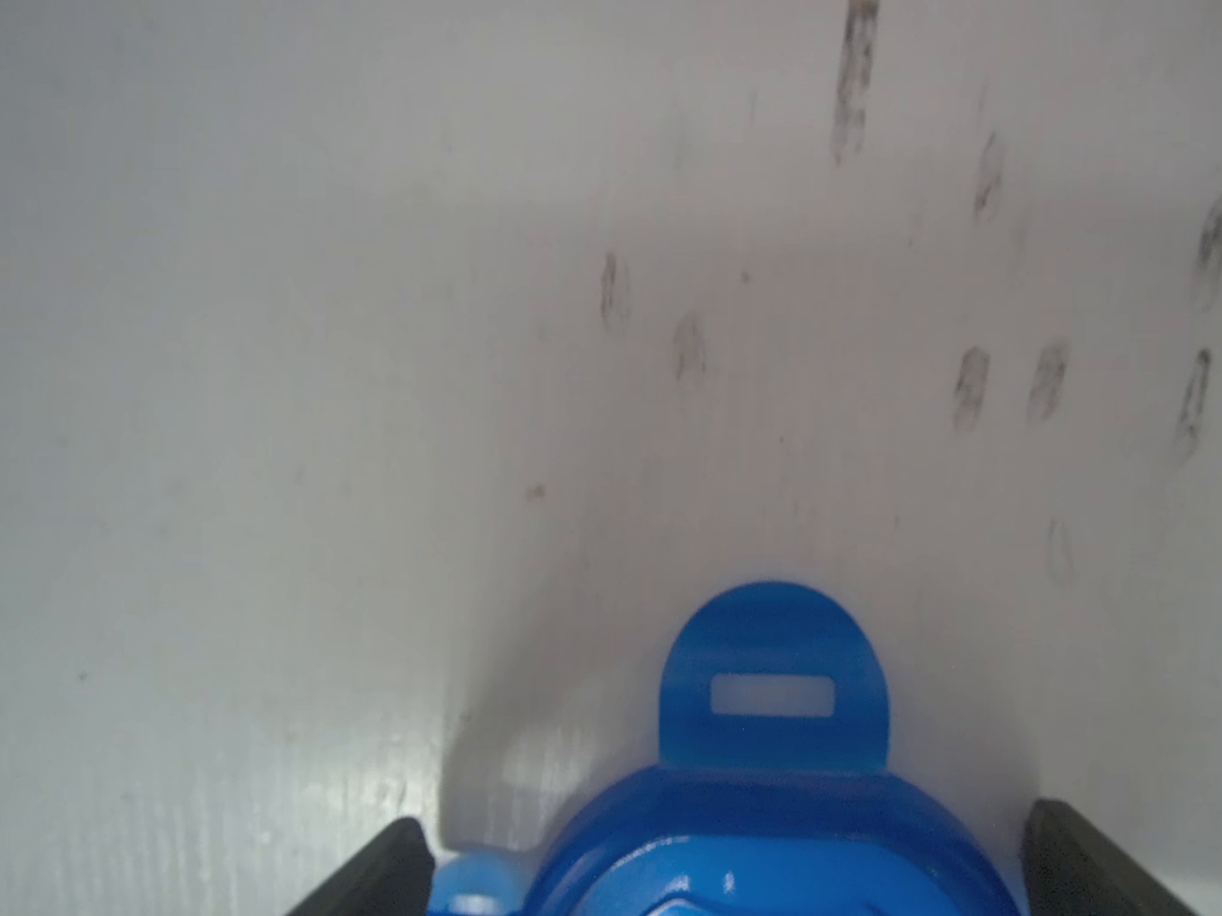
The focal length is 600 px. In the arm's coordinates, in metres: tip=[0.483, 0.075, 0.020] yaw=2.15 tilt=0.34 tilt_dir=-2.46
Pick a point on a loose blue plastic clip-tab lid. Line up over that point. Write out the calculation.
Loose blue plastic clip-tab lid: pixel (764, 858)
Spot straight below the gripper: (694, 849)
Offset right in the image: about 0.009 m
Offset up in the image: about 0.007 m
Image right, in the arm's axes = (cos(yaw), sin(yaw)) = (cos(2.15), sin(2.15)) = (-0.547, 0.837)
Image up, in the arm's axes = (-sin(yaw), cos(yaw)) = (-0.837, -0.547)
Move = offset right * image right + offset up * image up = 0.009 * (-0.547, 0.837) + 0.007 * (-0.837, -0.547) = (-0.011, 0.004) m
New position = tip + move = (0.483, 0.075) + (-0.011, 0.004) = (0.472, 0.079) m
Distance to move = sqrt((-0.011)^2 + 0.004^2) = 0.012 m
Lined up already (within 0.02 m)? 0.012 < 0.02, so yes
